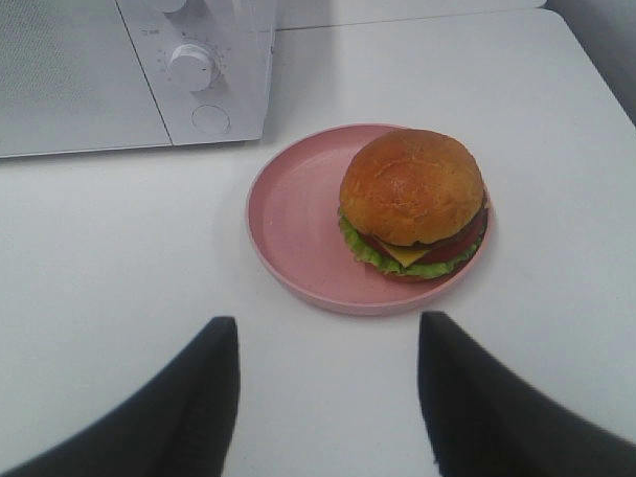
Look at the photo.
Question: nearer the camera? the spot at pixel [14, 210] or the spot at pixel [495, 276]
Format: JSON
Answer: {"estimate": "spot at pixel [495, 276]"}

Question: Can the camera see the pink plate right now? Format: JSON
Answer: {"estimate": true}

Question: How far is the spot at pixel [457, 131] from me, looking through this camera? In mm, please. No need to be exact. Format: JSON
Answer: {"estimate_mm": 534}

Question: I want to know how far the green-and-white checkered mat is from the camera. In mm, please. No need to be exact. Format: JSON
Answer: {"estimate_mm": null}

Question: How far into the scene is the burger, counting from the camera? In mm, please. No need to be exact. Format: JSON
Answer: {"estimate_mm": 354}

